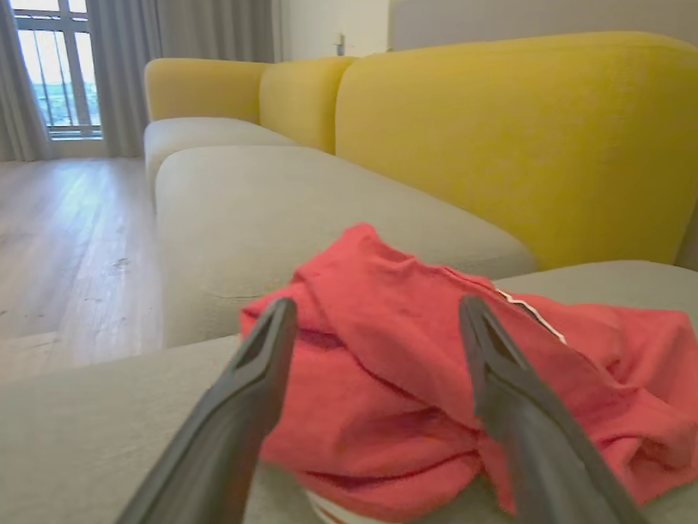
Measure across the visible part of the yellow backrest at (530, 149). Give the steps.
Physical size: about 41.2 cm
Opposite edges: (525, 38), (535, 256)
Size in the image = sqrt((535 - 525)^2 + (256 - 38)^2) = 218 px
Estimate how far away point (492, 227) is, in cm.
76.4
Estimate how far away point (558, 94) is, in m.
0.683
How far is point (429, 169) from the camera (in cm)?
102.4
